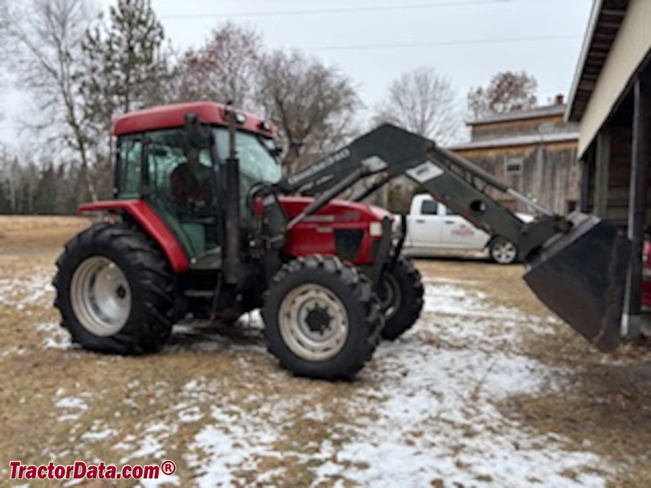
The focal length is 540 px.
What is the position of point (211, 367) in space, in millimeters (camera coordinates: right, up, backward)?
(-990, -1073, -4715)

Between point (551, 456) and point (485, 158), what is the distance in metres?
24.1

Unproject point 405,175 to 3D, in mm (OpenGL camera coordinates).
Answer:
(675, 578, -4547)

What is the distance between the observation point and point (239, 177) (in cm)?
496

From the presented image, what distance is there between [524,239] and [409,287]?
168cm

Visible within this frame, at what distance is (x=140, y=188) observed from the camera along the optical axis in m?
5.18

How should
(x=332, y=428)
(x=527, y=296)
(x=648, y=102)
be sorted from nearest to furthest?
(x=332, y=428), (x=648, y=102), (x=527, y=296)

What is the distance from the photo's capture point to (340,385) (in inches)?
167

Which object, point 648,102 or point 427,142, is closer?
point 427,142

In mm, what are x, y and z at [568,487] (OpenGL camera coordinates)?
(1254, -1258, -2791)

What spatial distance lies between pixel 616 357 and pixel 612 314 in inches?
84.8

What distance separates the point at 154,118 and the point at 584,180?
10885 millimetres

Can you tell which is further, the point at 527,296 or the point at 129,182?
the point at 527,296

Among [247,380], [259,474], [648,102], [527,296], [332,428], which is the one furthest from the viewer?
[527,296]

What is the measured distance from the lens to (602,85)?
28.8 feet

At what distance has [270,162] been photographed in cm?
551

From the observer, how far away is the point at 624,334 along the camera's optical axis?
593 centimetres

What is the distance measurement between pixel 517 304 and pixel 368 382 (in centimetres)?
462

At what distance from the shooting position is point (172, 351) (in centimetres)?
522

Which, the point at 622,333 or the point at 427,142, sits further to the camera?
the point at 622,333

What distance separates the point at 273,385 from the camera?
4246mm

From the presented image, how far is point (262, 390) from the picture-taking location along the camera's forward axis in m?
4.12

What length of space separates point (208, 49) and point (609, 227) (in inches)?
1120
